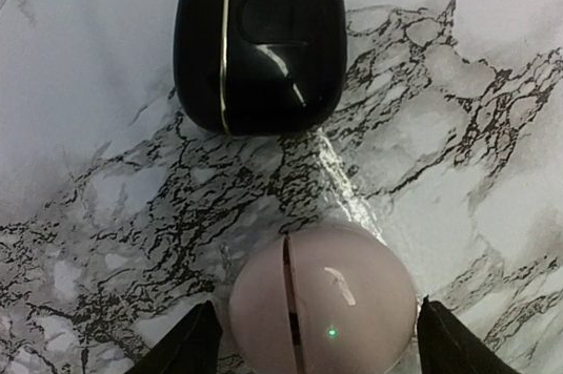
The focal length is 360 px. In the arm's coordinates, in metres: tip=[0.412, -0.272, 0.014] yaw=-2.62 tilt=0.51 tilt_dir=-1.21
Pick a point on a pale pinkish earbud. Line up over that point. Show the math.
Pale pinkish earbud: pixel (323, 305)
Going straight down, the gripper lands at: (318, 323)
Offset right in the image ≈ 0.000 m
Offset up in the image ≈ 0.013 m
Image right, in the arm's axes = (cos(yaw), sin(yaw)) = (cos(-2.62), sin(-2.62)) = (-0.867, -0.498)
Image up, in the arm's axes = (-sin(yaw), cos(yaw)) = (0.498, -0.867)
Move = offset right * image right + offset up * image up = 0.000 * (-0.867, -0.498) + 0.013 * (0.498, -0.867) = (0.006, -0.011) m
Goal = tip + move = (0.412, -0.272) + (0.006, -0.011) = (0.418, -0.283) m
Length of the move = sqrt(0.006^2 + (-0.011)^2) = 0.013 m
Lined up before moving (within 0.02 m)? 0.013 < 0.02, so yes
